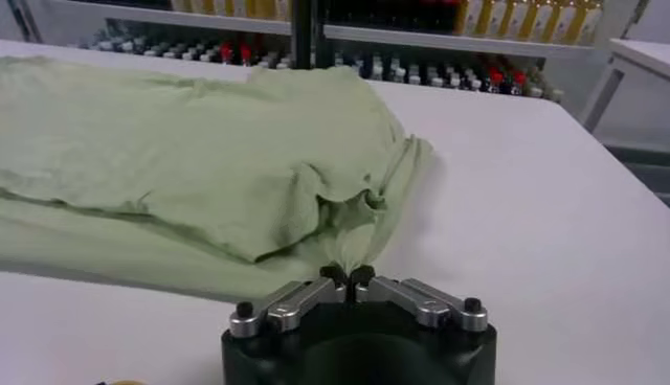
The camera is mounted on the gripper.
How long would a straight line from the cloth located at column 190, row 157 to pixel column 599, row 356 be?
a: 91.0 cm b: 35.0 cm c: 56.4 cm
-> b
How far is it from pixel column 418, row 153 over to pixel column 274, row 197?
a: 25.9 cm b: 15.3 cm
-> b
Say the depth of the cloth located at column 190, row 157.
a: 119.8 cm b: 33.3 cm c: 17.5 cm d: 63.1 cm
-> b
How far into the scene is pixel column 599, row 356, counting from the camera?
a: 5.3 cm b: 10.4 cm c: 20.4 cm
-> c
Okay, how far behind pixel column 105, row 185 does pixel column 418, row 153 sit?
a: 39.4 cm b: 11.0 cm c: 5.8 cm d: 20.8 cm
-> c
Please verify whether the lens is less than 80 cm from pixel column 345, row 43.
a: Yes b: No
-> b
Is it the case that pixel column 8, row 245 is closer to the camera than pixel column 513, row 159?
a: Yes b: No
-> a
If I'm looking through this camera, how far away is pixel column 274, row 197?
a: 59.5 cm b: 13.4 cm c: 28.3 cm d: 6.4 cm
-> c
